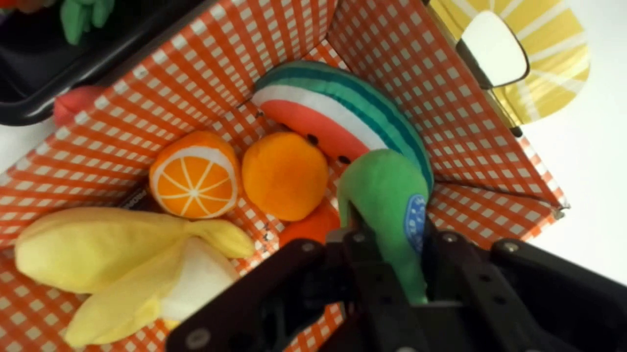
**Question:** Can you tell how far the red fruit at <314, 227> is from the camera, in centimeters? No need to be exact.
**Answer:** Its depth is about 22 cm.

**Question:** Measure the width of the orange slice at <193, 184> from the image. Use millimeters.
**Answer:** 52 mm wide.

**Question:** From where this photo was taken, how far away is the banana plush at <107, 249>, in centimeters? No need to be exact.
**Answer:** Maybe 18 cm.

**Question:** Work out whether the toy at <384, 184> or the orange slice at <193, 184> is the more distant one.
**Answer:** The orange slice, by depth.

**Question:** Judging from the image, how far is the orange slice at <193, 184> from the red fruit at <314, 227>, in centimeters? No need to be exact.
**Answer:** Straight line: 8 cm.

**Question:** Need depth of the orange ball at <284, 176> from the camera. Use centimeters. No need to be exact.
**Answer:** Depth: 21 cm.

